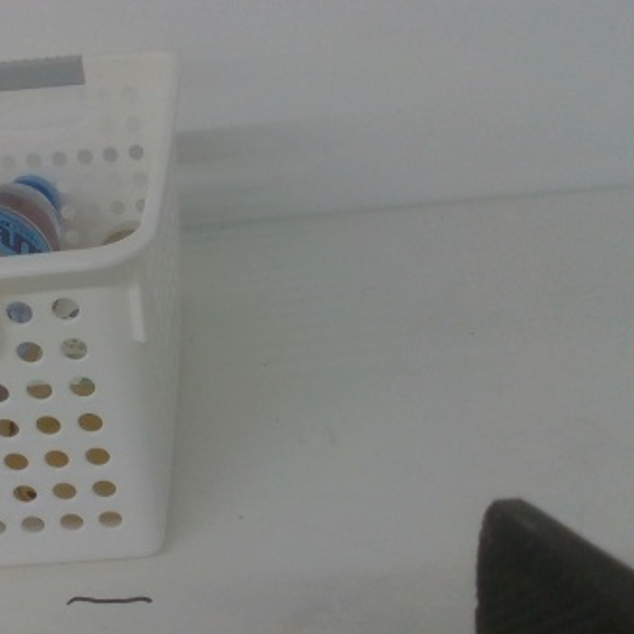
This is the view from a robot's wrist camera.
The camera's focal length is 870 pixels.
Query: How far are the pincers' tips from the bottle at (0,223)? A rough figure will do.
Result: About 0.30 meters from the bottle at (0,223).
